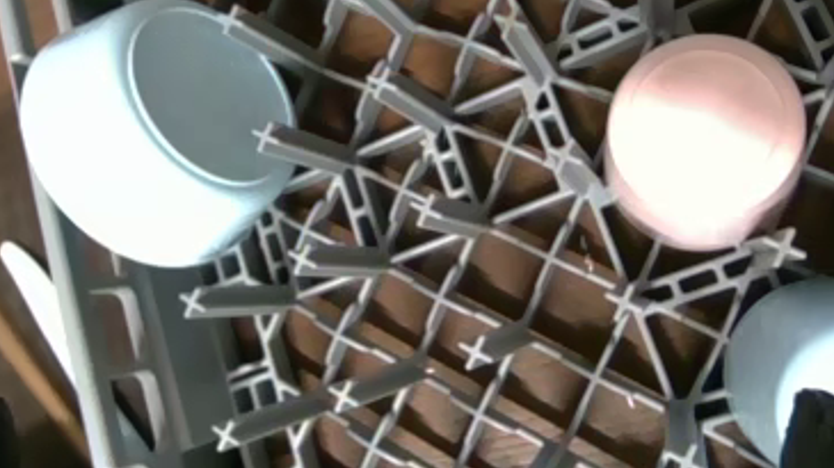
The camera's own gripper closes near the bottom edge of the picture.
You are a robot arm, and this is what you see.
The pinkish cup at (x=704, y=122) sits 16.6cm from the gripper's fingertips.
